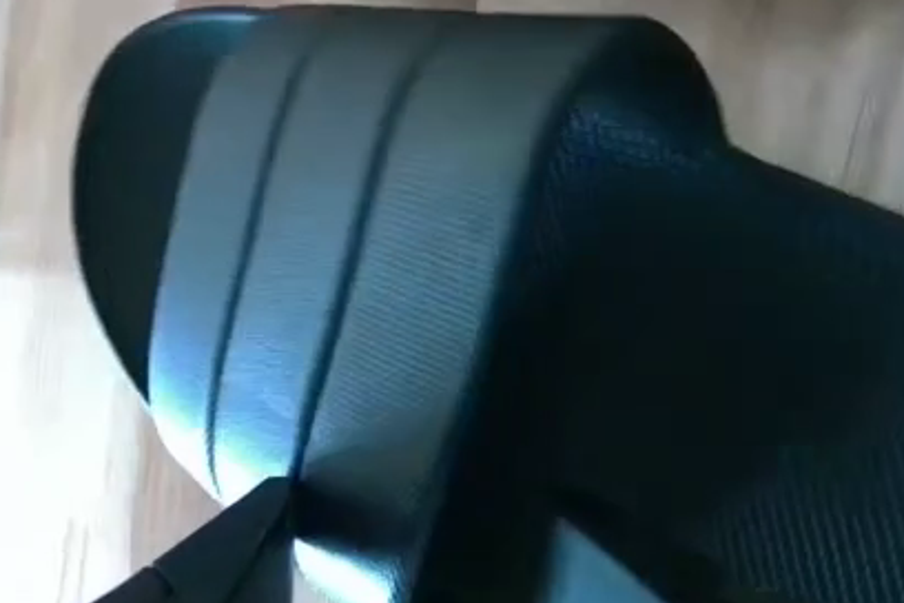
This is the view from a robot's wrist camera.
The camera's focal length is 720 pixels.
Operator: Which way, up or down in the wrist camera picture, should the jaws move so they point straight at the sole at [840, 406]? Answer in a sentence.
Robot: Go up.
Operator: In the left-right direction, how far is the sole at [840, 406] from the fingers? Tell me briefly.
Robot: Just about 5.3 cm to the right.
